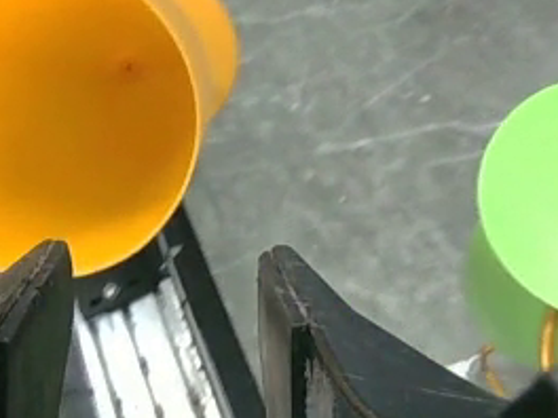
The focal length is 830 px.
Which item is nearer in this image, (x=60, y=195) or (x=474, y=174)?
(x=60, y=195)

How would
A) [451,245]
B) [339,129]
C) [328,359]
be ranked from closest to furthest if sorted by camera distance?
[328,359], [451,245], [339,129]

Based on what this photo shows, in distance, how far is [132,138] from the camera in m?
0.259

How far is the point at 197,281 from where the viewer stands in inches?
26.07

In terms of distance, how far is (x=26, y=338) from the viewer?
107mm

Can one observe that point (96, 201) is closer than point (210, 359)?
Yes

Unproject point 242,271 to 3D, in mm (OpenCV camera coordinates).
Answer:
(-30, 48, 653)

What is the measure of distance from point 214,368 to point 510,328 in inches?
12.61

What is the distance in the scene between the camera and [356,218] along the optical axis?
641mm

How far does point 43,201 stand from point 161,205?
3.5 cm

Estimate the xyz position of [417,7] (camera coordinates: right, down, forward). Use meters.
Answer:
(0.113, -0.167, 0.689)

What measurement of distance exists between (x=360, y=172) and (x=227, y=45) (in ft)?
1.005

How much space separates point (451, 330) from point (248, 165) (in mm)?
206

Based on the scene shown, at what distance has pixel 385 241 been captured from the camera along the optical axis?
628mm

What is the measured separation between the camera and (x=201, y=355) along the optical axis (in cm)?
63.9

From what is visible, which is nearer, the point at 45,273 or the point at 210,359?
the point at 45,273

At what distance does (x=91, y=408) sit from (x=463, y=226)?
0.314 meters

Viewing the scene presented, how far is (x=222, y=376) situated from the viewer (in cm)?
62.9

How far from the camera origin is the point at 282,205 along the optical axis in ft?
2.172

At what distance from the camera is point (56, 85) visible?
24.7 cm

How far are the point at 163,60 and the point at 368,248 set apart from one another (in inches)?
15.14

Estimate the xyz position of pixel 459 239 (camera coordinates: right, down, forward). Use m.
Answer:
(0.128, 0.021, 0.614)

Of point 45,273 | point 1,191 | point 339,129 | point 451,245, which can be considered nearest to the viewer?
point 45,273
